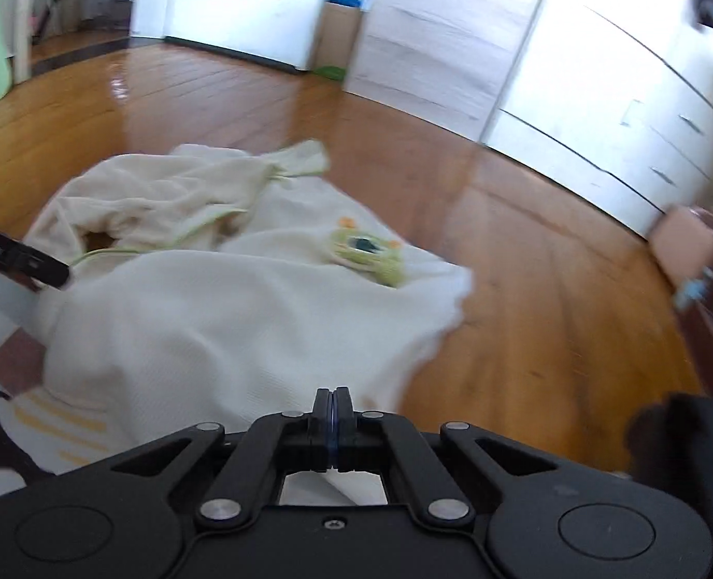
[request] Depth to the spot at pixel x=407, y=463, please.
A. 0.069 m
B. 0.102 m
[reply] A
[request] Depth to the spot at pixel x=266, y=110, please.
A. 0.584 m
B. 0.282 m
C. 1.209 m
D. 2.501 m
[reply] A
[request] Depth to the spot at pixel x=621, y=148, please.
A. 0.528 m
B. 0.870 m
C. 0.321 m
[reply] B
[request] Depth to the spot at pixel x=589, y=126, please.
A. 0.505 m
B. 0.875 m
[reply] B
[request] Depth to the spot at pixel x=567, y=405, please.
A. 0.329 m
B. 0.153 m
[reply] A
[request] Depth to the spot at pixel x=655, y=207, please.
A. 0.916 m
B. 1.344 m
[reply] A
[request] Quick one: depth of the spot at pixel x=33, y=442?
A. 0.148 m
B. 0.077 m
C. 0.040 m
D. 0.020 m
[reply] A
